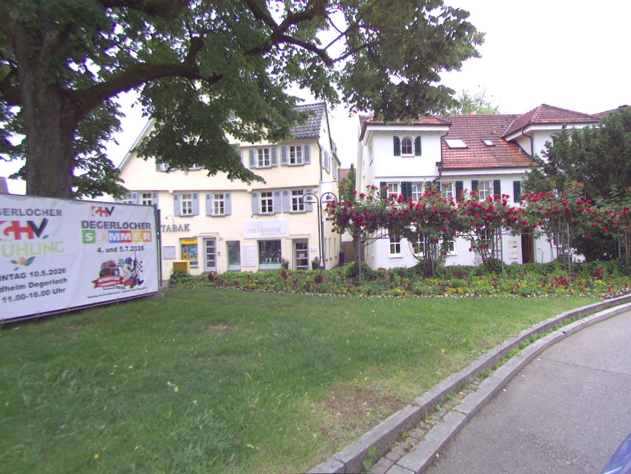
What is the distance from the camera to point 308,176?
2154cm

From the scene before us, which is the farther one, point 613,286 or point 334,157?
point 334,157

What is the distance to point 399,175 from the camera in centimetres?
2088

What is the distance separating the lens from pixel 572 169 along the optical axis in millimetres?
13441

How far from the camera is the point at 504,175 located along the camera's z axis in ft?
69.8

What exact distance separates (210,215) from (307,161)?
6.33 meters

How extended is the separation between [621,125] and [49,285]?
16093 millimetres

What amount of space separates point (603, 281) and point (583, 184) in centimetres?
320

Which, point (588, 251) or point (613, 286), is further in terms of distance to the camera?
point (588, 251)

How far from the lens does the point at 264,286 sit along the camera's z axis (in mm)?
10834

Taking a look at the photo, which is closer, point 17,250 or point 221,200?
point 17,250

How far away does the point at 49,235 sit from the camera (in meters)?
6.47

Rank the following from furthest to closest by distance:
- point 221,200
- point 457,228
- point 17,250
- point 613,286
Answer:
point 221,200 → point 457,228 → point 613,286 → point 17,250

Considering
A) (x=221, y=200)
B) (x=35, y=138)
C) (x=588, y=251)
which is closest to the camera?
(x=35, y=138)

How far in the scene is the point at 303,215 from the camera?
21.8m

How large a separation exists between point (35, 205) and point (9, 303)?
4.76 feet

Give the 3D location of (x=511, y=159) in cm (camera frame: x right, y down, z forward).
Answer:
(1098, -417, 2141)

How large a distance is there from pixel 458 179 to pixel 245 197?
11928 mm

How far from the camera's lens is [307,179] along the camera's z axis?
21.6 m

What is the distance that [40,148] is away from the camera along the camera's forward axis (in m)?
7.40

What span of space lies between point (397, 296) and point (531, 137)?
1844 cm

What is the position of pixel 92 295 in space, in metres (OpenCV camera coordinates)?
(-3.92, 0.98, 7.10)

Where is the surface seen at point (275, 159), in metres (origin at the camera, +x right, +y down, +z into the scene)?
(-2.20, -4.12, 21.73)
